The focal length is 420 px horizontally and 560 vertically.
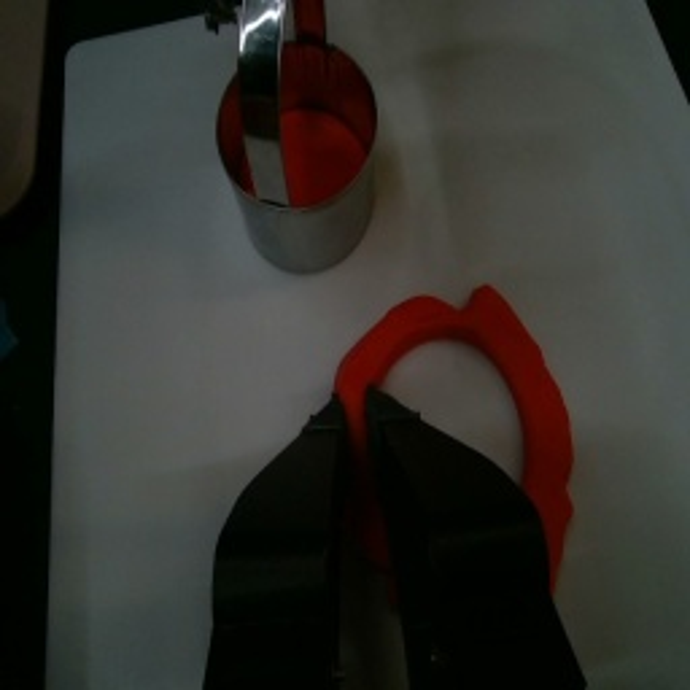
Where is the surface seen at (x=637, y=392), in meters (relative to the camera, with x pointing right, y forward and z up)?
(0.106, 0.150, -0.013)

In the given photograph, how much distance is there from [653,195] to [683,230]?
15 mm

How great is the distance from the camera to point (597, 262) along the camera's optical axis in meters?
0.162

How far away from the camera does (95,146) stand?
18.4cm

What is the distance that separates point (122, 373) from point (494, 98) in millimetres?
176

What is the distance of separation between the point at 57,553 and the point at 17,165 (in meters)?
0.124

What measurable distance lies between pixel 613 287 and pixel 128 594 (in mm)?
195

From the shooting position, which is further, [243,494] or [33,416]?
[33,416]

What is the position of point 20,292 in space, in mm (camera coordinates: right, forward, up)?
(-132, 169, 16)

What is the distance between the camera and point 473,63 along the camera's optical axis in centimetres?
18.7

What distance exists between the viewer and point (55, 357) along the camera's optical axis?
6.36 inches

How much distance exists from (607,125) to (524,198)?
0.153 feet

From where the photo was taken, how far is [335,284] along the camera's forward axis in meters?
0.165

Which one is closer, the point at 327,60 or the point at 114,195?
the point at 327,60

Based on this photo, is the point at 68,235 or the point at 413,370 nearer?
the point at 413,370

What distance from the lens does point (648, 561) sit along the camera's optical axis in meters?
0.137

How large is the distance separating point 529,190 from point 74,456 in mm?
193

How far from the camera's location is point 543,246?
0.541 ft

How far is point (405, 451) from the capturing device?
0.100 metres

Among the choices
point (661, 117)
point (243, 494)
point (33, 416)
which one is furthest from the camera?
point (661, 117)

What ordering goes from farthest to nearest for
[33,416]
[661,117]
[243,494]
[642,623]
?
[661,117] > [33,416] > [642,623] > [243,494]

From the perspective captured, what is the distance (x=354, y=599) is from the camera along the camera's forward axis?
0.134 m

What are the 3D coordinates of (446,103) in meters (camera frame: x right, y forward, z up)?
(0.044, 0.182, 0.079)
